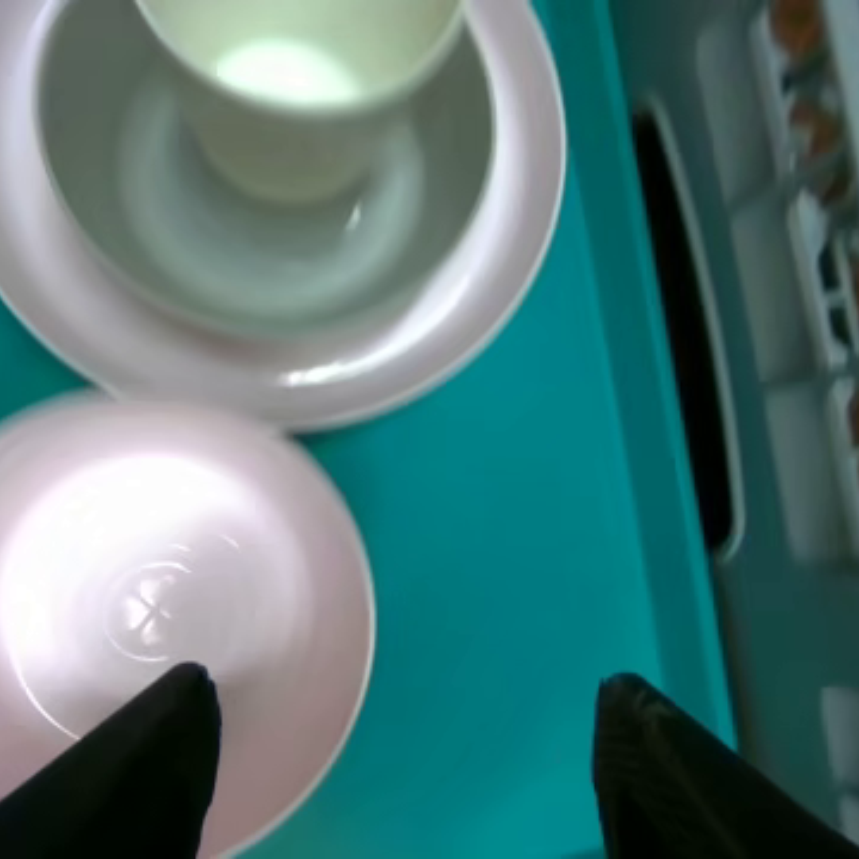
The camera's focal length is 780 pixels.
Prompt: For lining up with the small white cup located at <304, 72>, which lateral direction is correct for the gripper?
Response: left

Prompt: Along the gripper's pointing axis, does a displacement of 47 cm bring the fingertips beyond the plane level with the small white cup located at <304, 72>?
Response: yep

